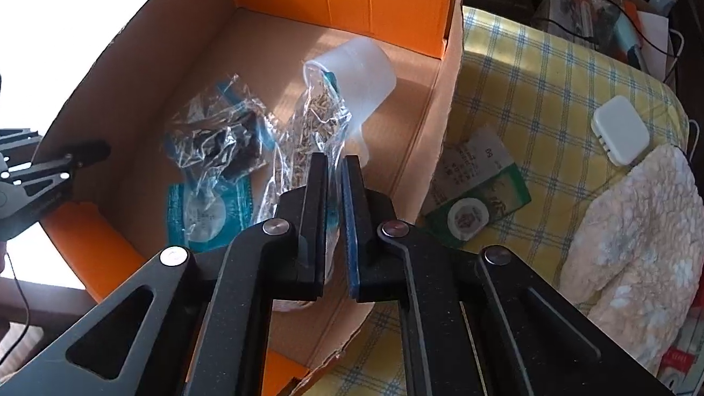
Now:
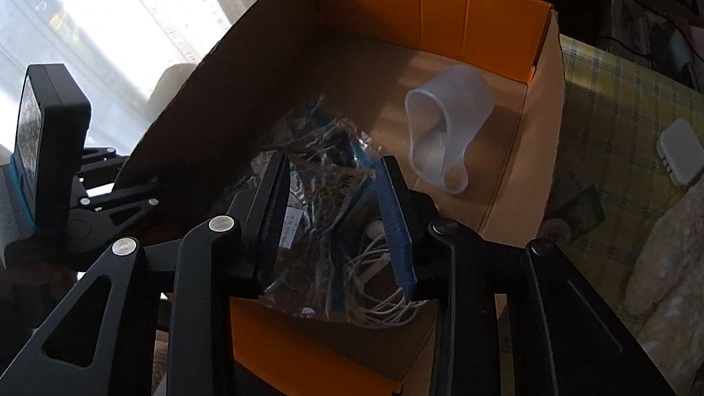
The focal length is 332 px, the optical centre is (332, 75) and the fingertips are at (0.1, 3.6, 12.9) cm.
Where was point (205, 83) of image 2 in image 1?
[116, 63]
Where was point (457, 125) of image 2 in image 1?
[351, 98]
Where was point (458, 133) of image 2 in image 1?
[355, 107]
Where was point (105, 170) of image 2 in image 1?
[28, 148]
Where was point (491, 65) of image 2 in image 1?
[401, 40]
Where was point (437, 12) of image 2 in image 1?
out of view
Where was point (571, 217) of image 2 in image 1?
[488, 196]
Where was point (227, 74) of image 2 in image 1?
[137, 54]
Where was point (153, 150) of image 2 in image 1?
[67, 129]
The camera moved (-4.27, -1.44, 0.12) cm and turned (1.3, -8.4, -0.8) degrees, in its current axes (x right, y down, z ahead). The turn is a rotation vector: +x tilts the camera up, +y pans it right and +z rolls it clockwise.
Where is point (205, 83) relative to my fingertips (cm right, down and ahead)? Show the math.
Same point in image 1: (116, 63)
Lens distortion: too large to triangulate
Depth by eye ≈ 26.6 cm
Right of the camera ≈ -10.7 cm
Down from the camera ≈ 0.7 cm
From the fingertips = (right, down, depth) - fingertips = (-10.7, 0.7, 26.6) - (0.1, 3.6, 12.9) = (-10.8, -2.9, 13.7) cm
Between the fingers? no
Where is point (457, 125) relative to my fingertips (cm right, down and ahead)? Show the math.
Same point in image 1: (351, 98)
Lens distortion: too large to triangulate
Depth by eye ≈ 22.1 cm
Right of the camera ≈ 8.9 cm
Down from the camera ≈ 3.5 cm
From the fingertips = (right, down, depth) - fingertips = (8.9, 3.5, 22.1) - (0.1, 3.6, 12.9) = (8.8, -0.1, 9.2) cm
Between the fingers? no
